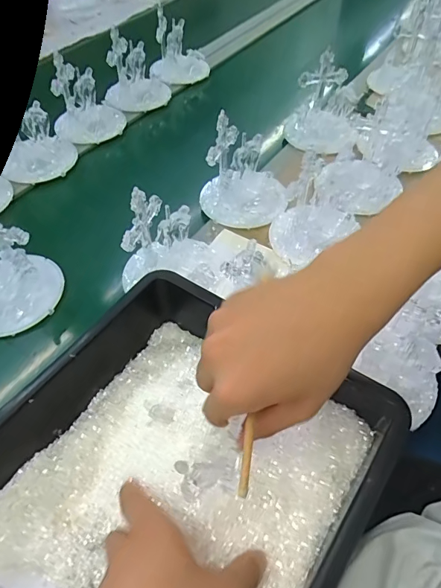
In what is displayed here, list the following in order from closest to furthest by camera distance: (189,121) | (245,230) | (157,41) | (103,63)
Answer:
(245,230)
(103,63)
(157,41)
(189,121)

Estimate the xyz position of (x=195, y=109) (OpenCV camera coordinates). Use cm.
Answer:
(-6.1, -45.5, 102.1)

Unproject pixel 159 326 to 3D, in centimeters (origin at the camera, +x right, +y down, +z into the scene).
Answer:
(-6.8, 3.6, 46.8)

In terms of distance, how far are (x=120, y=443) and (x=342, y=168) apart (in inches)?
19.74

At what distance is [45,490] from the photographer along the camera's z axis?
352 millimetres

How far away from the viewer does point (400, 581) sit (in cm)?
36.7

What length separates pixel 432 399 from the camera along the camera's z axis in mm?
418

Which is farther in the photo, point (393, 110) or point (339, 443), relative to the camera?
point (393, 110)

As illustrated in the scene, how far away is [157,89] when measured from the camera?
83.7 centimetres

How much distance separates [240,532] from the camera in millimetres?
312

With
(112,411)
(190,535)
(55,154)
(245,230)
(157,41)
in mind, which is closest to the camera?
(190,535)

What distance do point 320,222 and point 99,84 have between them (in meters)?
0.53

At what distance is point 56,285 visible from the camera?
0.54 metres

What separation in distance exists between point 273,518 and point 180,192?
0.82 m

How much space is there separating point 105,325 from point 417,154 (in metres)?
0.58

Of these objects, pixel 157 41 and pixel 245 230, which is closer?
pixel 245 230

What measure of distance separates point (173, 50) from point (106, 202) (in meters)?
0.36

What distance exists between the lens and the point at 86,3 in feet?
4.00

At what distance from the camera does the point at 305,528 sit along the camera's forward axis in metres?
0.32

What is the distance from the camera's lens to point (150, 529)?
0.869ft

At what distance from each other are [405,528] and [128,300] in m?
0.34

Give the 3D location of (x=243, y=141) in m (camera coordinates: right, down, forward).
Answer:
(0.032, -0.218, 0.594)
